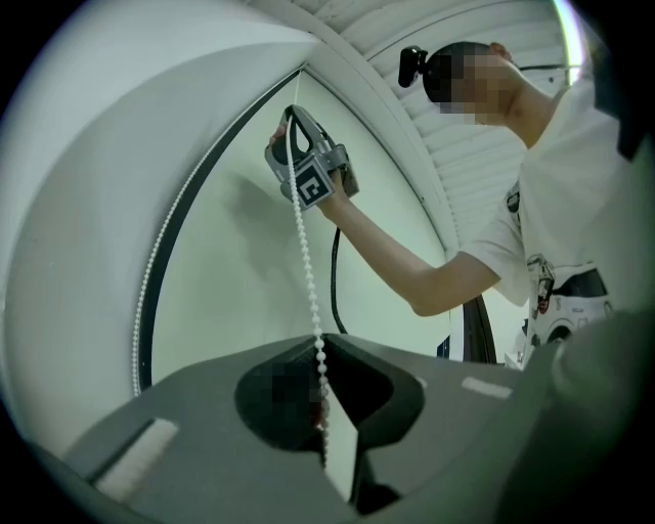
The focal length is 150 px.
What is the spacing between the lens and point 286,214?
1.156ft

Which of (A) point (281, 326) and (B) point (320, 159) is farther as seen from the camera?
(A) point (281, 326)

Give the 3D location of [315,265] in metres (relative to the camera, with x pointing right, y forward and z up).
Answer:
(-0.029, 0.378, -0.011)

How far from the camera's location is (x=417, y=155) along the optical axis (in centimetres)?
117.4

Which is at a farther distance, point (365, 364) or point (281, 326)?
point (281, 326)

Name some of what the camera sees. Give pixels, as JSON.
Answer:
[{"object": "beads", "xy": [303, 235]}]

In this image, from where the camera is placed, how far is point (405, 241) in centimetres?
94.8

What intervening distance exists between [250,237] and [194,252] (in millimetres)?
105

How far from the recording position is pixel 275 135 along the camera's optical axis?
20.1cm

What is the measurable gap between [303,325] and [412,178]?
1691 millimetres

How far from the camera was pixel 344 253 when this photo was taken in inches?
18.30

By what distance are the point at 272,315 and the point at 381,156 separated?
4.227 ft

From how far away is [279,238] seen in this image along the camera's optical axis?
12.99 inches

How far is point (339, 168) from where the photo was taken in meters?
0.239

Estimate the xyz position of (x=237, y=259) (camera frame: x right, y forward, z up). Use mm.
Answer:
(-165, 261, 3)

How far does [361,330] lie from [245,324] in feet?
1.130

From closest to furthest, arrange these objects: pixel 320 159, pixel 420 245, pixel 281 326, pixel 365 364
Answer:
pixel 365 364 → pixel 320 159 → pixel 281 326 → pixel 420 245

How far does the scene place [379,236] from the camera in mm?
271
